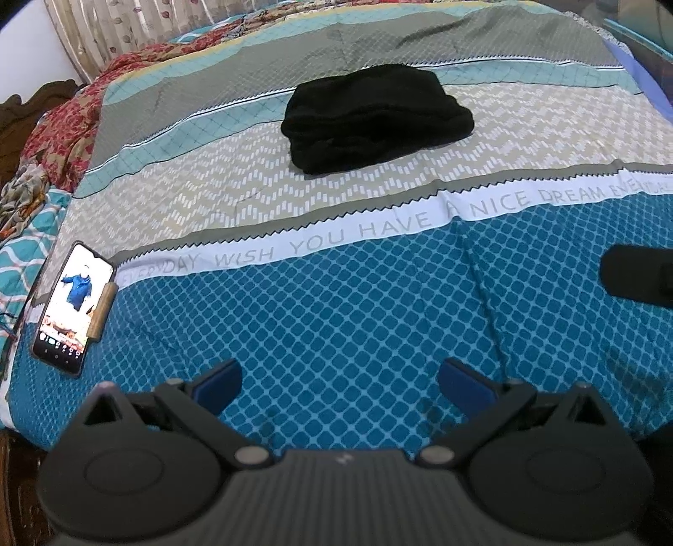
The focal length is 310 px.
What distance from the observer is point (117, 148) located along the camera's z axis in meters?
0.538

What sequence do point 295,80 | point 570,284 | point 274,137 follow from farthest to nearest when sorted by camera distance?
1. point 295,80
2. point 274,137
3. point 570,284

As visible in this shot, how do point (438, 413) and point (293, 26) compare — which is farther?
point (293, 26)

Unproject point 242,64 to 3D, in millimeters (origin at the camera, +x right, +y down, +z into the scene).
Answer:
(-233, -504, 539)

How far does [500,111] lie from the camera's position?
0.367m

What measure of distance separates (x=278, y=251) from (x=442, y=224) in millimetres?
159

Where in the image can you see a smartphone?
(74, 307)

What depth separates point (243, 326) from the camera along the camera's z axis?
0.850ft

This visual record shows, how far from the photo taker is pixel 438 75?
0.455 m

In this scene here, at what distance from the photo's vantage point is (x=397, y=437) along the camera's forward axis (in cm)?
18.3

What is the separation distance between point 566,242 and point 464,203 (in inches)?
4.21

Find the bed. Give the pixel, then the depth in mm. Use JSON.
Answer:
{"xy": [337, 315], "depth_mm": 246}

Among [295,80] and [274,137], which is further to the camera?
[295,80]

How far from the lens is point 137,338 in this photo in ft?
0.897

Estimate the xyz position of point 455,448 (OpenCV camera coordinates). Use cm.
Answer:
(2.5, 3.6, 6.1)

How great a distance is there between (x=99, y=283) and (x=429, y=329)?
1.311 ft

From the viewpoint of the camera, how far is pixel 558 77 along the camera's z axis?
1.344ft

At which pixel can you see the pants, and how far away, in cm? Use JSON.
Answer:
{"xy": [374, 118], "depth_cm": 31.5}

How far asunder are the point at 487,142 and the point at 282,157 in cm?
27.0

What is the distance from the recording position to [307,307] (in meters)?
0.257
